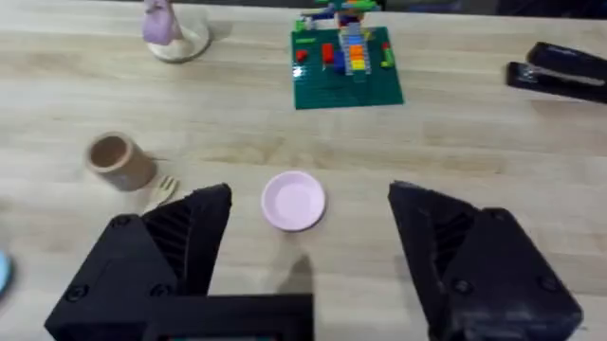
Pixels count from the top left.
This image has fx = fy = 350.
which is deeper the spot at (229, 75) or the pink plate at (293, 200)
It would be the spot at (229, 75).
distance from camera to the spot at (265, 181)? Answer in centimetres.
Around 45.7cm.
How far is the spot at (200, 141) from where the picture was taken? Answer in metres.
The camera is 0.487m from the spot at (200, 141).
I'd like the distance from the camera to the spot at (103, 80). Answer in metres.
Roughly 0.541m from the viewpoint.
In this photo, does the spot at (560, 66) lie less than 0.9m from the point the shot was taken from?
Yes
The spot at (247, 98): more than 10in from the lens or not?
Yes
